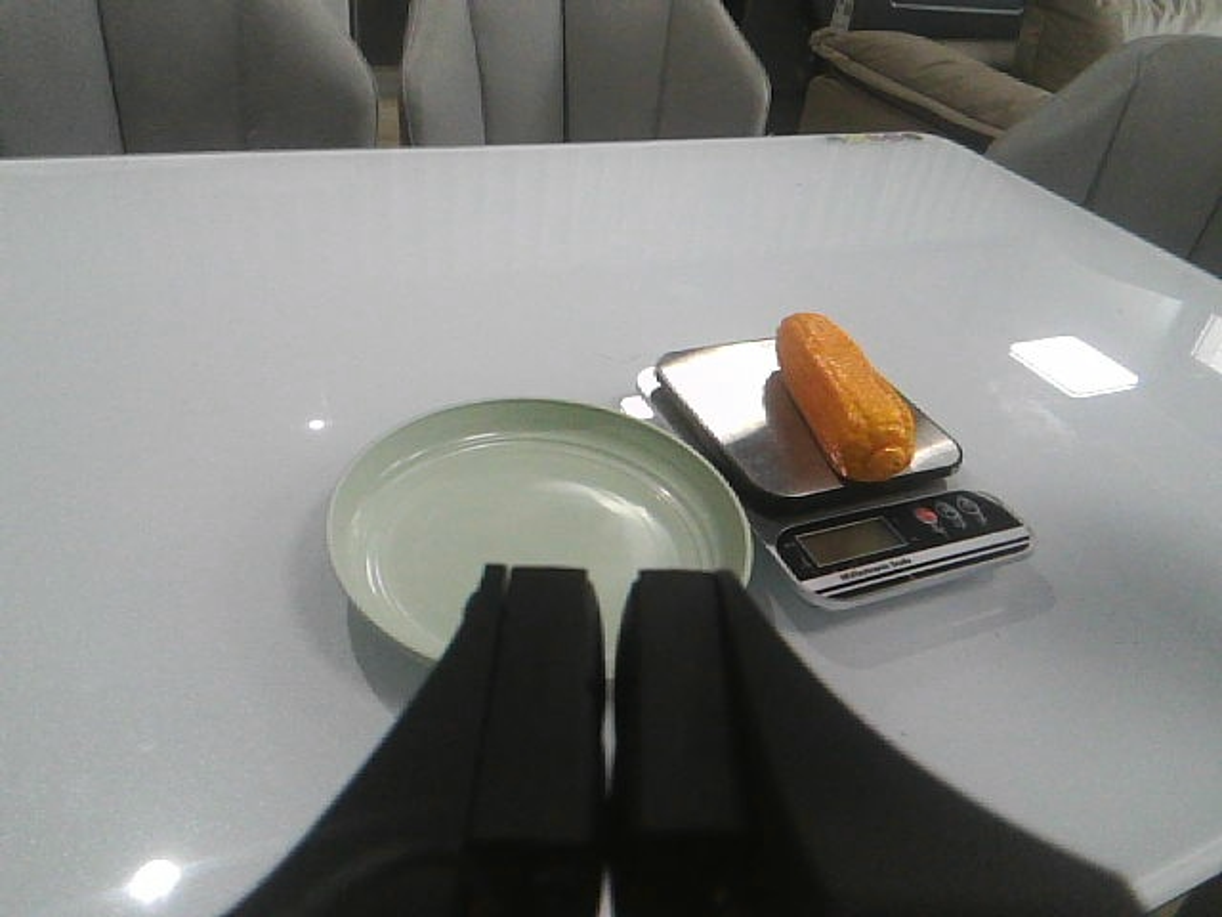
The corn — how wide is it in reality? Use a full sentence. The real width of the corn is roughly 4.4 cm.
What's the camera's distance to the corn? Use a full sentence. The corn sits 46.2 cm from the camera.
How far off is the scale located at x=854, y=543 from the corn located at x=860, y=419? Use a full sentence. Measured point to point, the corn located at x=860, y=419 and the scale located at x=854, y=543 are 6.1 cm apart.
